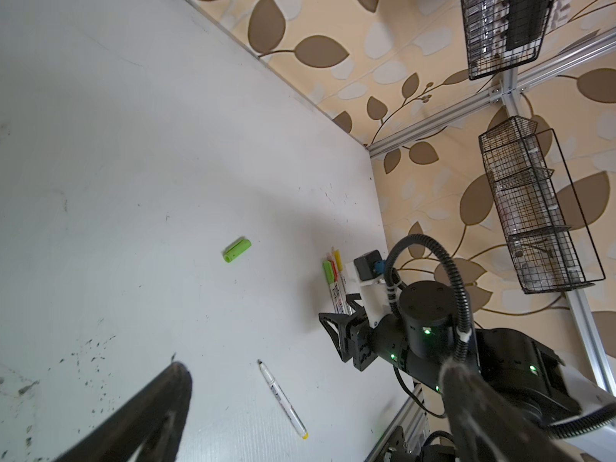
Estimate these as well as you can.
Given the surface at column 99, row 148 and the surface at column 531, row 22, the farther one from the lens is the surface at column 531, row 22.
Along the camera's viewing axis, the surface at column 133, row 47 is 298 millimetres out.
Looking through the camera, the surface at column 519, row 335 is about 272 millimetres away.
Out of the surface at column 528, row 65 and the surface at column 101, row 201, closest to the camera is the surface at column 101, row 201.
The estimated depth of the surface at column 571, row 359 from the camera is 560 millimetres.
